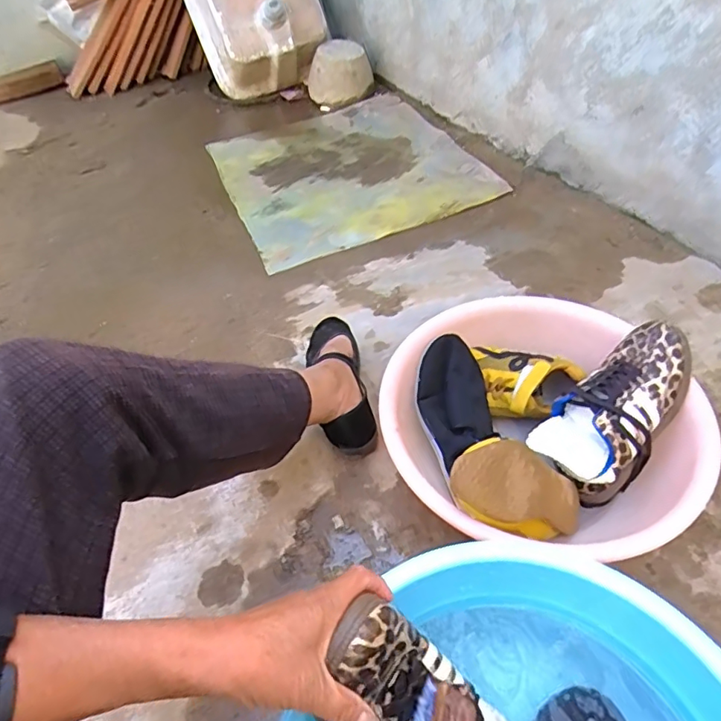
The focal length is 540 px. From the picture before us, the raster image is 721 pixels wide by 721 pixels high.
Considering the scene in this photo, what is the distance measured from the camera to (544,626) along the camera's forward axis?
505 millimetres

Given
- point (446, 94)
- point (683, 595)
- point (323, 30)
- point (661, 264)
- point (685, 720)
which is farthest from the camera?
point (323, 30)

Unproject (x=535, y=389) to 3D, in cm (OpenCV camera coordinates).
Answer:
(23.8, 3.9, 73.4)

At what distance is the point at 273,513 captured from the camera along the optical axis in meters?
0.680

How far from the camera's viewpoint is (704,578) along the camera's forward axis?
59.7cm

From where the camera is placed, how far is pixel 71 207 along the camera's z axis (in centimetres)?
135.1

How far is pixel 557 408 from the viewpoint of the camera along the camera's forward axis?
67.1 cm

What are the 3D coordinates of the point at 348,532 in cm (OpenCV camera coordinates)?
(-1.4, 21.1, 66.1)

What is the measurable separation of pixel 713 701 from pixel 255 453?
1.474ft

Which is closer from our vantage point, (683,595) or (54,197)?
(683,595)

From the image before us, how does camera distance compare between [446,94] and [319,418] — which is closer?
[319,418]

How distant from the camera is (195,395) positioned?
0.498 metres

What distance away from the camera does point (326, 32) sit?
5.013ft

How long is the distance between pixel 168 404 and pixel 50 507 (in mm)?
127

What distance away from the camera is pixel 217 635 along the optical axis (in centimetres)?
32.6

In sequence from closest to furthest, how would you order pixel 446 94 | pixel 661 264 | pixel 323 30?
pixel 661 264, pixel 446 94, pixel 323 30

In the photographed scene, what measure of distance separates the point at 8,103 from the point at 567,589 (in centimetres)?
215.1

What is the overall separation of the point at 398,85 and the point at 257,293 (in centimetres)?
88.1

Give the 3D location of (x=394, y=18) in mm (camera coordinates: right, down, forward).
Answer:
(89, -900, 1421)

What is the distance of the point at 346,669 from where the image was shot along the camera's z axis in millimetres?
355

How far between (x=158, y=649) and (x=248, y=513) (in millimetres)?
378

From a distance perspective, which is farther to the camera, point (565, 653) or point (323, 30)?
point (323, 30)

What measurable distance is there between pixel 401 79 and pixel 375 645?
59.67 inches
